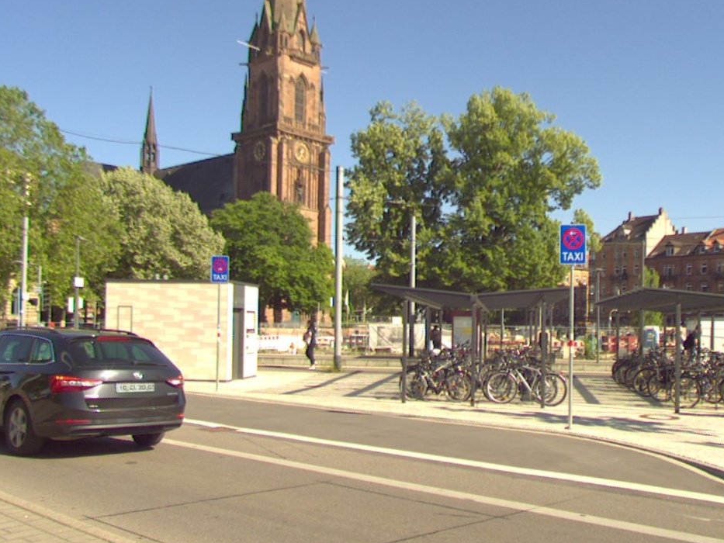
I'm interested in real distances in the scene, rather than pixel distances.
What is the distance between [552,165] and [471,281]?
10871mm

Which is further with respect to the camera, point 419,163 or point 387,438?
point 419,163

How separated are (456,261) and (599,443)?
156ft

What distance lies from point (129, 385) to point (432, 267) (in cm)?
5114

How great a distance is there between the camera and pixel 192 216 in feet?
262

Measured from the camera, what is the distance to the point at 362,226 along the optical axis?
205 feet

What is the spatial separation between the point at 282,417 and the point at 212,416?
140 centimetres

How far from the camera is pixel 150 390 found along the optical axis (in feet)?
30.9

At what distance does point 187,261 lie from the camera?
7420 centimetres

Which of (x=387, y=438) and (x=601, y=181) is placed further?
(x=601, y=181)

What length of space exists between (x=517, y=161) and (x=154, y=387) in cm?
5503

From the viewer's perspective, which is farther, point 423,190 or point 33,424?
point 423,190

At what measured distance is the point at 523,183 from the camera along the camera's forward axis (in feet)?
196

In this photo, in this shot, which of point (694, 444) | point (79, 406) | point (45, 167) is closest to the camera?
point (79, 406)

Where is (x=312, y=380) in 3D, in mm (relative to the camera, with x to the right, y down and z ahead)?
(-1547, 3370, 24714)

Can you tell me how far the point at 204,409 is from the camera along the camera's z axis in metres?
15.4

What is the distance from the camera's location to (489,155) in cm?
6043

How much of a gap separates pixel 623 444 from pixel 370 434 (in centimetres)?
379

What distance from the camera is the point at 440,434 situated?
38.6 ft

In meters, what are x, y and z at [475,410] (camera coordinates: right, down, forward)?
(2.38, 2.83, 15.97)

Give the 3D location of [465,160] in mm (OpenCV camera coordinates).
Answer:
(8990, -9223, 66414)

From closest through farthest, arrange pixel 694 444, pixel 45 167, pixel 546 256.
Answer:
pixel 694 444 < pixel 546 256 < pixel 45 167

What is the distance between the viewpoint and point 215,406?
642 inches
